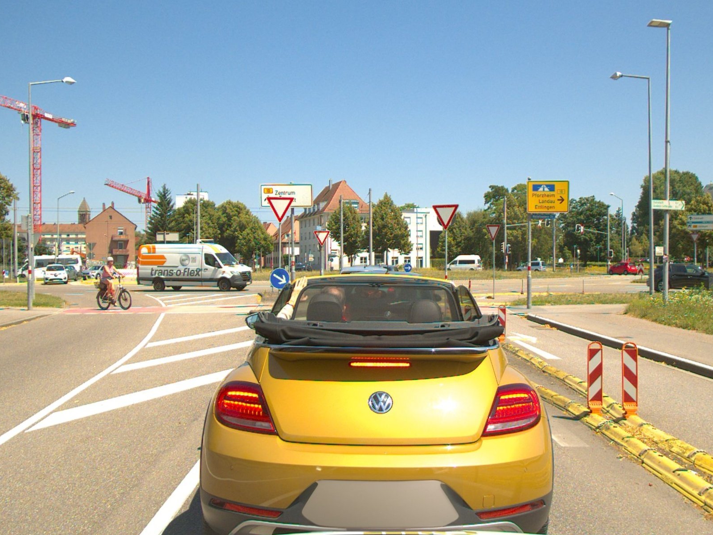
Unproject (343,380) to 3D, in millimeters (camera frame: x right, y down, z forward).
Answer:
(-60, 507, 3410)

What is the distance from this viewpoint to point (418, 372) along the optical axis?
3.42 meters

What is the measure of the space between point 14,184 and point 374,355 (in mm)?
36834

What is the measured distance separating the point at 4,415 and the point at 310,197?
60.2ft

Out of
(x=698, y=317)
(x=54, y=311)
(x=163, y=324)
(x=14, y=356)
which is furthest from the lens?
(x=54, y=311)

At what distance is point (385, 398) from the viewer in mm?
3408

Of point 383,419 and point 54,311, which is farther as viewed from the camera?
point 54,311

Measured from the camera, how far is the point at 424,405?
10.8 feet

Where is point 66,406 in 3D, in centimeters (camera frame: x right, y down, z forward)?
(-321, 147, 809)

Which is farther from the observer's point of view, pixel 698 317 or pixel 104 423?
pixel 698 317

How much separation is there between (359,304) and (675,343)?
10.4 m

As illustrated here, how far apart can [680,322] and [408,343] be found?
14.9m

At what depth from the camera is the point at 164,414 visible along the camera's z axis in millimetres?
7439

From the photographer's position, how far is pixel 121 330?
18381 mm

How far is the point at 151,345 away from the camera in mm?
14383

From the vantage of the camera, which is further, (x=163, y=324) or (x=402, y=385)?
(x=163, y=324)

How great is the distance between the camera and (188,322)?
20.2 m

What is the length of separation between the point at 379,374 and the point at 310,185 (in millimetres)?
22493

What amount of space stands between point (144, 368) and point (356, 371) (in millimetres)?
8361

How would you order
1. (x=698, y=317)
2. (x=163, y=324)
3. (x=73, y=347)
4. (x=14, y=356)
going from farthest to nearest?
(x=163, y=324) > (x=698, y=317) > (x=73, y=347) > (x=14, y=356)

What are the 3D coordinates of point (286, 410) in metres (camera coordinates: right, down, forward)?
(-0.32, 0.62, 3.31)

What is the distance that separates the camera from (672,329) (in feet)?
51.3

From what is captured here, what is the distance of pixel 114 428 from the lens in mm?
6929
